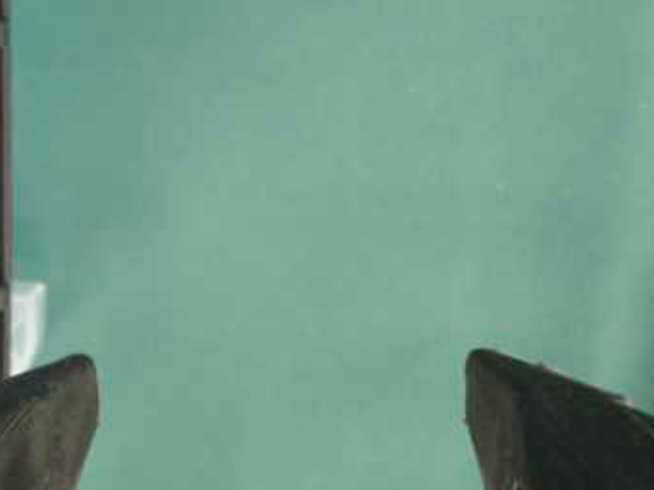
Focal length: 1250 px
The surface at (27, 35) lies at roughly fourteen inches from the camera.
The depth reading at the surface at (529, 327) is fifteen inches.
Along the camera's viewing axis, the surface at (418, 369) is sixteen inches out.
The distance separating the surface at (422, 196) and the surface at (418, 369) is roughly two inches.
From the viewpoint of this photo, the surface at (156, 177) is fifteen inches away.
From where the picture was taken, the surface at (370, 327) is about fifteen inches away.
